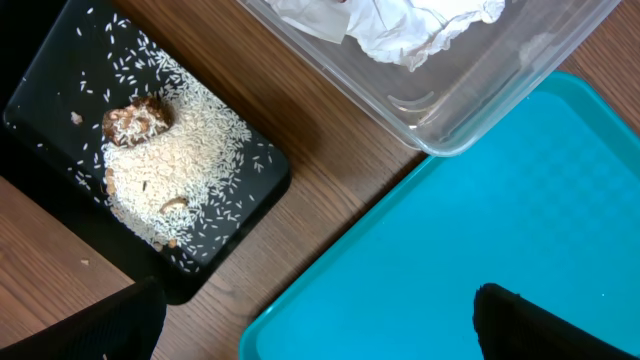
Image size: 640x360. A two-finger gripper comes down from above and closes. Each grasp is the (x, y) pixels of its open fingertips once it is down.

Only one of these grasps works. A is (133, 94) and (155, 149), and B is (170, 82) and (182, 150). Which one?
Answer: A

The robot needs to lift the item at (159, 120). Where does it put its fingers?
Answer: [[107, 145], [181, 118]]

